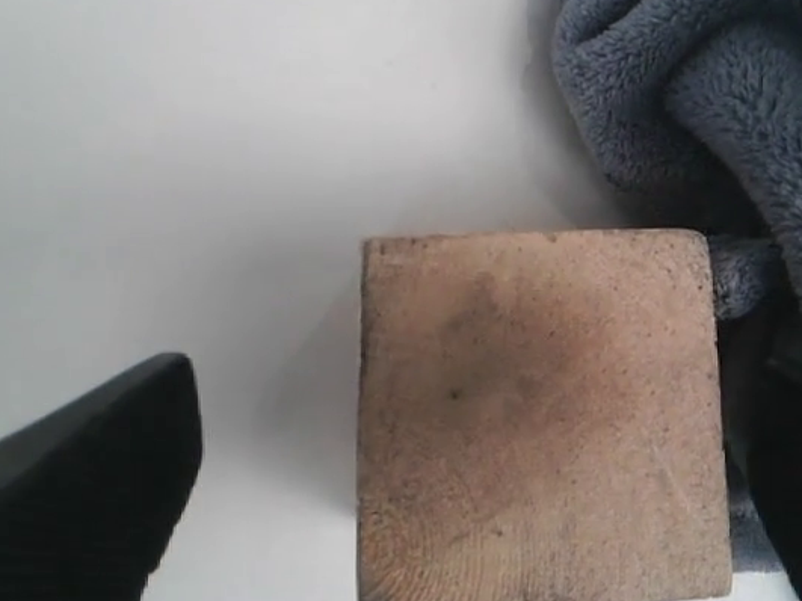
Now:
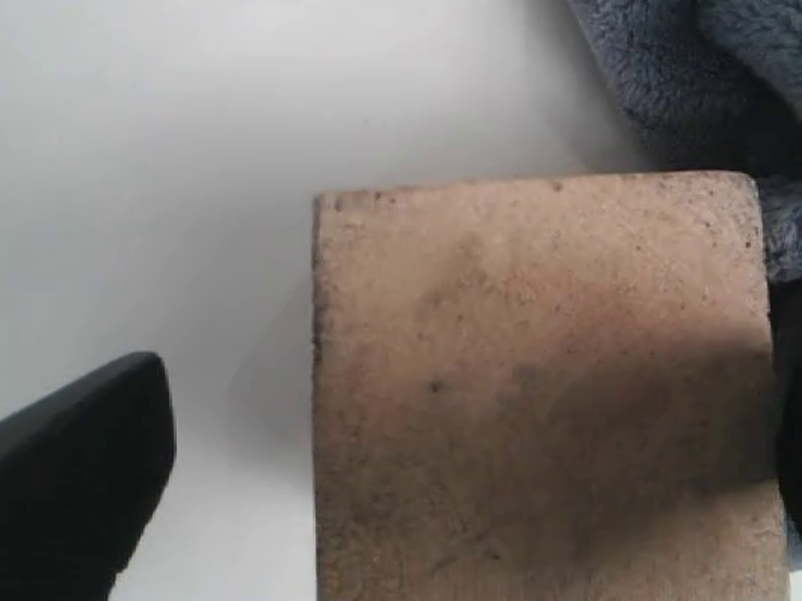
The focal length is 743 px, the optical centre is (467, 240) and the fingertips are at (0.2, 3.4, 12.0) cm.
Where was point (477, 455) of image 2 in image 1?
[487, 450]
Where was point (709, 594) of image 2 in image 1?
[667, 567]
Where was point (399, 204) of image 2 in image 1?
[430, 249]
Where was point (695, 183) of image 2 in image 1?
[659, 238]
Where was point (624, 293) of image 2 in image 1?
[604, 323]
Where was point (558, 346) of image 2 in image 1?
[551, 364]
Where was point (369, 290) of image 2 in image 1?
[405, 317]
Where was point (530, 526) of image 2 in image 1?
[527, 508]
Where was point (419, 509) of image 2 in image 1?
[440, 493]
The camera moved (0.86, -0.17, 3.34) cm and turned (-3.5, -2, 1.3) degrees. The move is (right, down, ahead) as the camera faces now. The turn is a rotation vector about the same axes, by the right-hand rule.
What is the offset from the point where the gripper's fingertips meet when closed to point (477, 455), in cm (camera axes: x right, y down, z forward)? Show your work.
In image 1: (487, 450)
Lens distortion: small
Corrected for the turn = (487, 450) rotated by (3.5, 2, -1.3) degrees = (517, 401)
Parallax in y = 401 − 455 = -54 px
Pixels from centre = 401 − 240 = 161 px
Depth = (focal length × move down − pixels from centre × move ahead) / parallax = (743 × (-0.17) − 161 × 3.34) / (-54) = (-126.31 − 537.74) / (-54) = -664.05 / (-54) = 12.3 cm
Right of the camera = (x − centre x) × depth / focal length = (477 − 467) × 12.3 / 743 = 0.2 cm
Down from the camera = (y − centre y) × depth / focal length = (455 − 240) × 12.3 / 743 = 3.6 cm
Offset = (right, down, depth) − fingertips = (0.2, 3.6, 12.3) − (0.2, 3.4, 12.0) = (0.0, 0.2, 0.3) cm
Between the fingers? yes
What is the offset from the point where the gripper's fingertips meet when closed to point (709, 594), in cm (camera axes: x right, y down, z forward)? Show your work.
In image 1: (667, 567)
Lens distortion: small
Corrected for the turn = (667, 567) rotated by (3.5, 2, -1.3) degrees = (697, 512)
Parallax in y = 512 − 594 = -82 px
Pixels from centre = 512 − 240 = 272 px
Depth = (focal length × move down − pixels from centre × move ahead) / parallax = (743 × (-0.17) − 272 × 3.34) / (-82) = (-126.31 − 908.48) / (-82) = -1034.79 / (-82) = 12.6 cm
Right of the camera = (x − centre x) × depth / focal length = (709 − 467) × 12.6 / 743 = 4.1 cm
Down from the camera = (y − centre y) × depth / focal length = (594 − 240) × 12.6 / 743 = 6.0 cm
Offset = (right, down, depth) − fingertips = (4.1, 6.0, 12.6) − (0.2, 3.4, 12.0) = (3.9, 2.6, 0.6) cm
Between the fingers? no
